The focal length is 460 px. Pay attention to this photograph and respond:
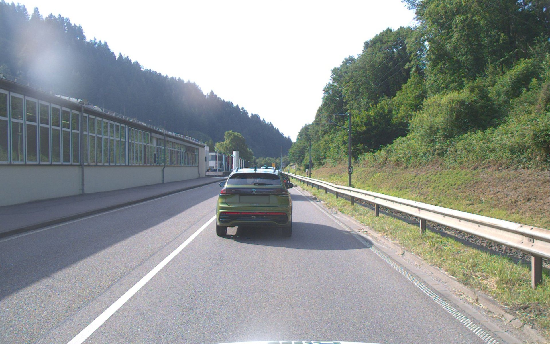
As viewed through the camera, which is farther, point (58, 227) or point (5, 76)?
point (5, 76)

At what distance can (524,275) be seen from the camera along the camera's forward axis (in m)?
5.85

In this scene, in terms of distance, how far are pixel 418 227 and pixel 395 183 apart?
3167cm

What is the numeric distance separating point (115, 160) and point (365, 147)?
2016 inches

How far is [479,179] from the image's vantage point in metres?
26.6

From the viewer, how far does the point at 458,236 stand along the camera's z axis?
9.59 metres

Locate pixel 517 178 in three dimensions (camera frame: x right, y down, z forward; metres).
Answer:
(12.35, 0.45, 23.99)

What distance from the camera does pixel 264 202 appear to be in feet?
31.4

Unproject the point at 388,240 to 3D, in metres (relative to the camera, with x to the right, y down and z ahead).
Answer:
(2.31, 1.44, 9.82)

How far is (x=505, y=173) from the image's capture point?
84.9 ft

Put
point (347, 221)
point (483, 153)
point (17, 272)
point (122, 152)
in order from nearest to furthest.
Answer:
1. point (17, 272)
2. point (347, 221)
3. point (122, 152)
4. point (483, 153)

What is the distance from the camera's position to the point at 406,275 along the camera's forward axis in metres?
6.82

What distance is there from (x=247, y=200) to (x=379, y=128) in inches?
2553

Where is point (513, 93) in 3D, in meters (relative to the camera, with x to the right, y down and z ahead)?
(22.58, -6.91, 44.58)

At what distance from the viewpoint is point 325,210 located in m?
17.5

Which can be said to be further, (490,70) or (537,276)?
(490,70)

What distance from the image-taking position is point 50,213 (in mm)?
14275

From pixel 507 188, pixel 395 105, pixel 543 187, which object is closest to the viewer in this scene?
pixel 543 187

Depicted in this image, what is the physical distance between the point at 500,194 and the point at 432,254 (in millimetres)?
17710

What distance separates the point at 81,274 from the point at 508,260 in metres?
6.24

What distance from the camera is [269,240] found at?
393 inches

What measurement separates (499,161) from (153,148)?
2456 centimetres

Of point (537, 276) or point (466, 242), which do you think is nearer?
point (537, 276)
